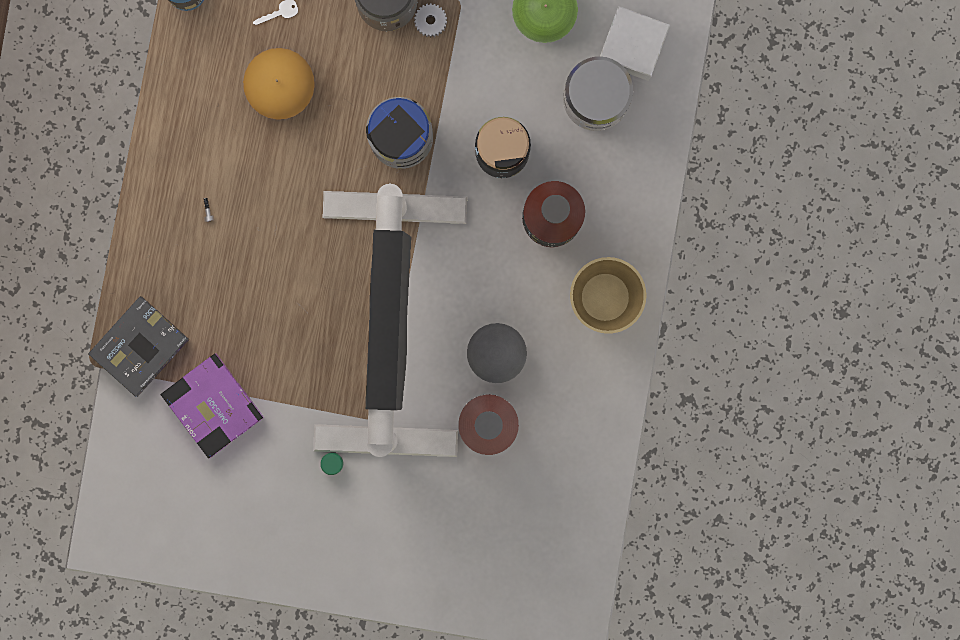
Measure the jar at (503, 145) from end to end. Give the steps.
True span ~ 6.6 cm
Endpoints: (503, 117), (503, 177)
Apparent span = 177 - 117 = 60 px
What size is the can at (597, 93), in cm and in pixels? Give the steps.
True span ~ 8.0 cm
Endpoints: (581, 126), (614, 60)
Apparent span = sqrt((614 - 581)**2 + (126 - 60)**2) = 74 px
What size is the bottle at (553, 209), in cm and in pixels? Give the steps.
True span ~ 7.0 cm
Endpoints: (553, 181), (553, 246)
Apparent span = 246 - 181 = 65 px
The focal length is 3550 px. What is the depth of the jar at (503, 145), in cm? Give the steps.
Depth = focal length * true span / apparent span = 3550 * 6.6 / 60 = 390.5 cm
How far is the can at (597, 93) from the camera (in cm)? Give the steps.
Depth = focal length * true span / apparent span = 3550 * 8.0 / 74 = 383.8 cm
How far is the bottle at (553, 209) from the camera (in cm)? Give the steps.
Depth = focal length * true span / apparent span = 3550 * 7.0 / 65 = 382.3 cm
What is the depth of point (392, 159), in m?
3.85
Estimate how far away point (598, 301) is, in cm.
395.9
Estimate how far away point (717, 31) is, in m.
4.88
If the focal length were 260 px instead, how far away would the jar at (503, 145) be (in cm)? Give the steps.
Depth = focal length * true span / apparent span = 260 * 6.6 / 60 = 28.6 cm
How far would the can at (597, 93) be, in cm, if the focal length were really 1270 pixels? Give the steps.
Depth = focal length * true span / apparent span = 1270 * 8.0 / 74 = 137.3 cm
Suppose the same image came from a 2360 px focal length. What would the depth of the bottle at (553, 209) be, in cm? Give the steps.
Depth = focal length * true span / apparent span = 2360 * 7.0 / 65 = 254.2 cm
